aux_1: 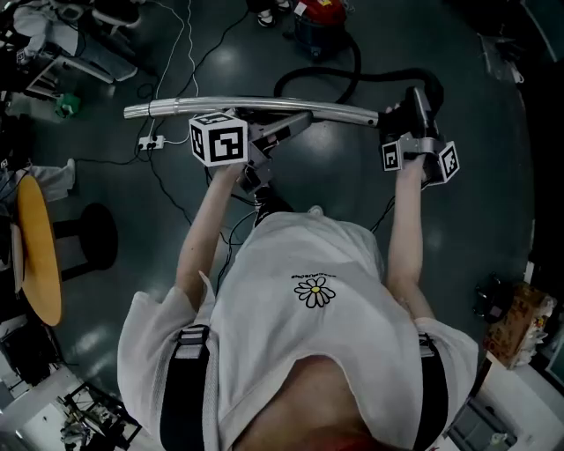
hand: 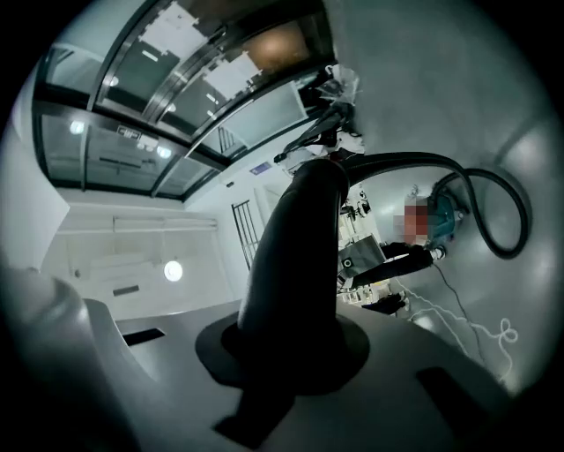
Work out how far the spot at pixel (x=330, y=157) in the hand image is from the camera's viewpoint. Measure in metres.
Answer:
2.75
